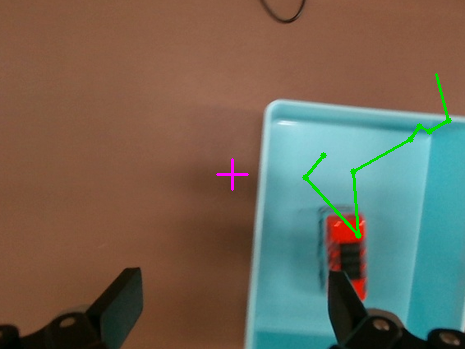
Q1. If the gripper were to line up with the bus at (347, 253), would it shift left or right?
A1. right

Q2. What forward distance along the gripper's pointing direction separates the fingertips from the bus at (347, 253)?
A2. 20.7cm

